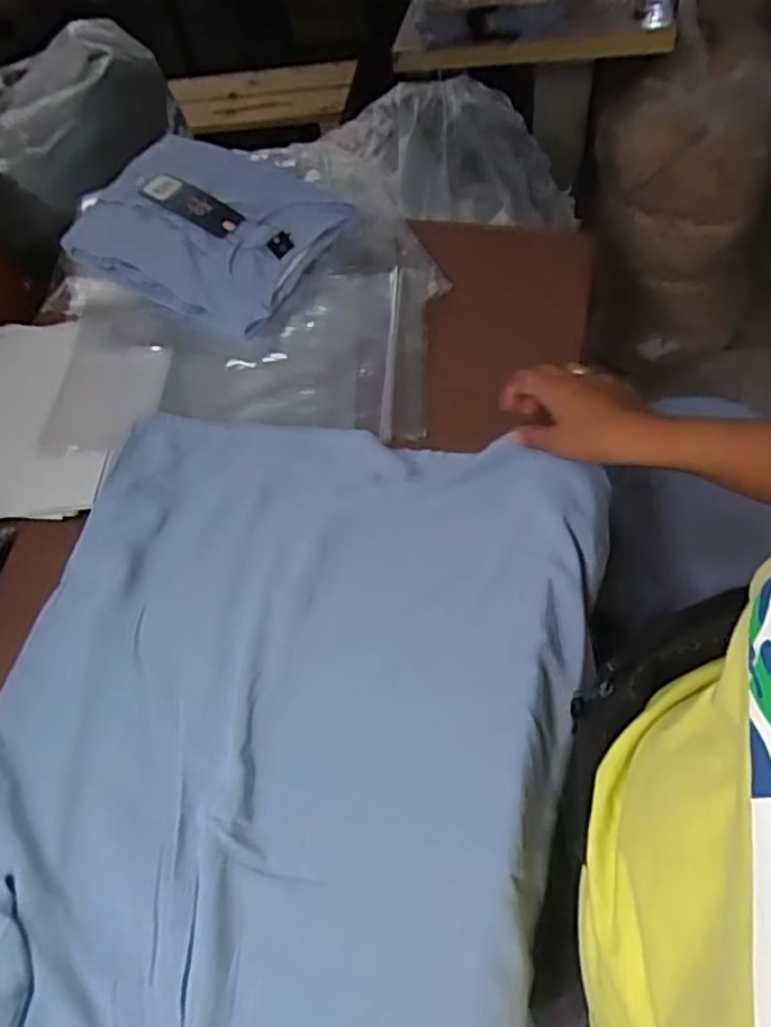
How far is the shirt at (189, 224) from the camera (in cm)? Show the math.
Edge pixels: (89, 195), (286, 300)
Real size ≈ 26.1 cm
Size in the image = √((286 − 89)² + (300 − 195)²) = 223 px
Focal length ≈ 670 px
Distance from the camera = focal length × real size / size in the image = 670 × 26.1 / 223 = 78.4 cm
